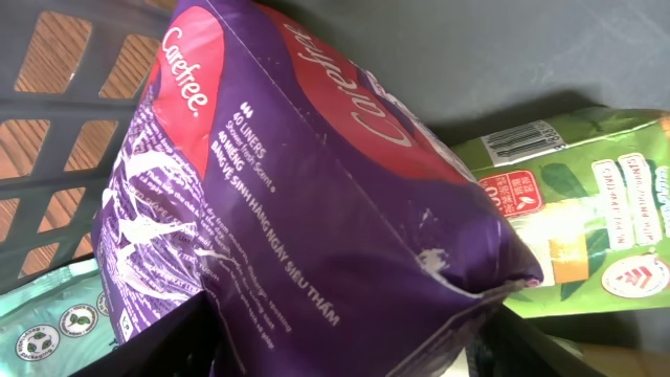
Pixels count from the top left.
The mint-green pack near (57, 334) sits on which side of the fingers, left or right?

left

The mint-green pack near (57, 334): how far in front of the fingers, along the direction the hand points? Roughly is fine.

4 centimeters

